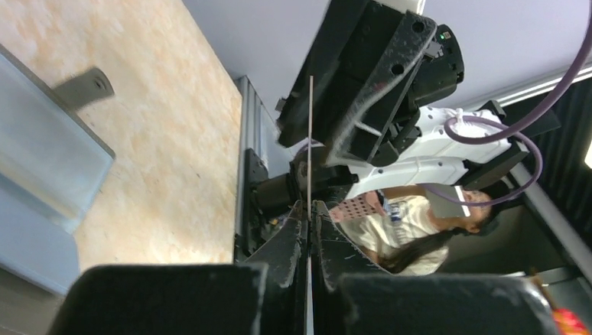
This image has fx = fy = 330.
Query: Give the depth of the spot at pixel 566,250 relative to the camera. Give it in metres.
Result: 3.301
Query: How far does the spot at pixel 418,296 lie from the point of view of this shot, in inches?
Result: 1.2
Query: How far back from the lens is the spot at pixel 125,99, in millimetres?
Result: 309
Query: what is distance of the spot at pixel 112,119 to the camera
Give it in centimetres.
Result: 28.4
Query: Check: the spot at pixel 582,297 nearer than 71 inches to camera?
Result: no
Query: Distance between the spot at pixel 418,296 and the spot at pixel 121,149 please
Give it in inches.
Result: 11.8
